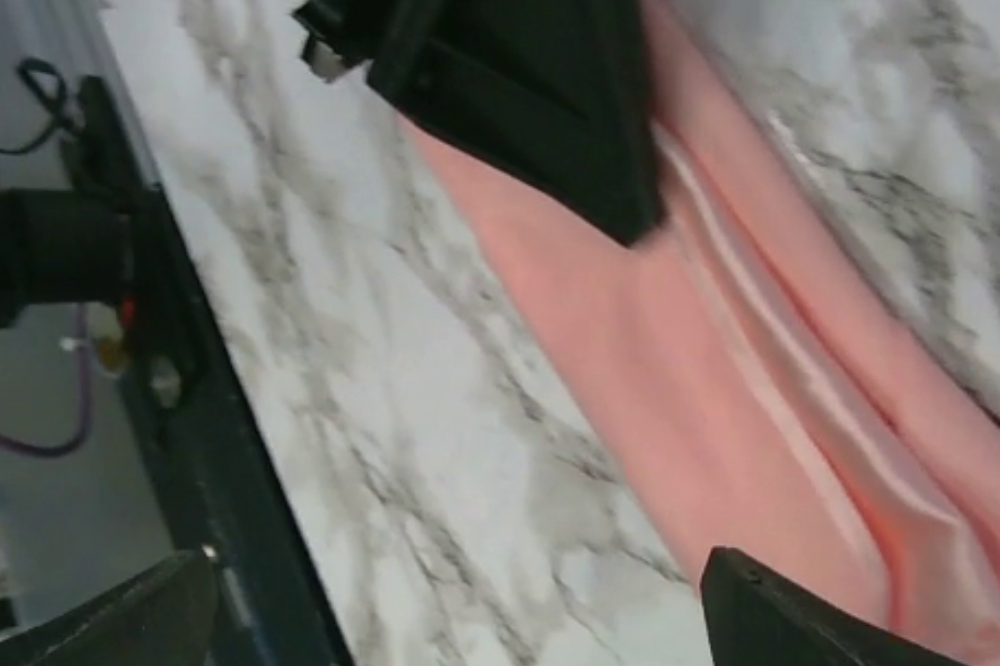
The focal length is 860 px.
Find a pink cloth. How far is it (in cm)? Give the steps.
Pixel: (775, 417)
Endpoints: (635, 490), (874, 294)
Apparent size = sqrt((874 - 635)^2 + (490 - 294)^2) = 309 px
Real size ≈ 8.4 cm
Distance from the camera = focal length * real size / apparent size = 860 * 8.4 / 309 = 23.4 cm
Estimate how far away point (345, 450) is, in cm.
38.9
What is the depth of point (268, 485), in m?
0.441
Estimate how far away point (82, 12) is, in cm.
50.7
